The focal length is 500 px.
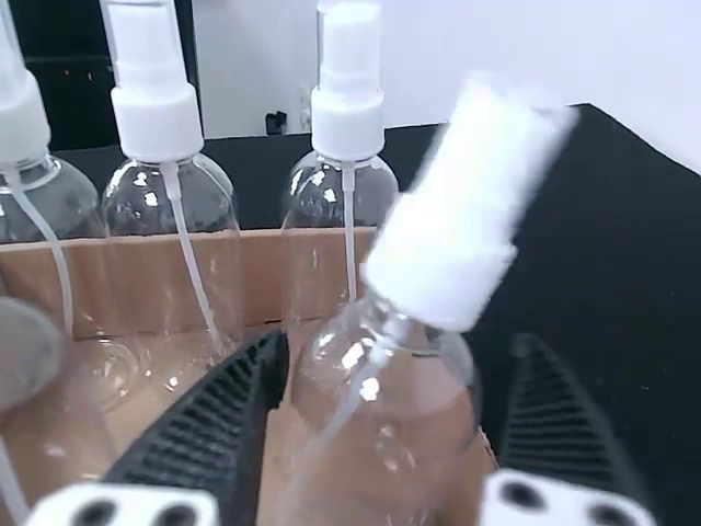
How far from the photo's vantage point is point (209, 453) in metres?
0.09

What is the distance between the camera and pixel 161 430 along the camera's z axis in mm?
91

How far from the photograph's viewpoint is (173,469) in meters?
0.08

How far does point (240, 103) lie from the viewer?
4.629 ft

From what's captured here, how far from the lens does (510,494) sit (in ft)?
0.25

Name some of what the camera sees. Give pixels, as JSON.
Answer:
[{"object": "pale wall", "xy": [494, 43]}]

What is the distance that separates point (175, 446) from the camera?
8.8 cm
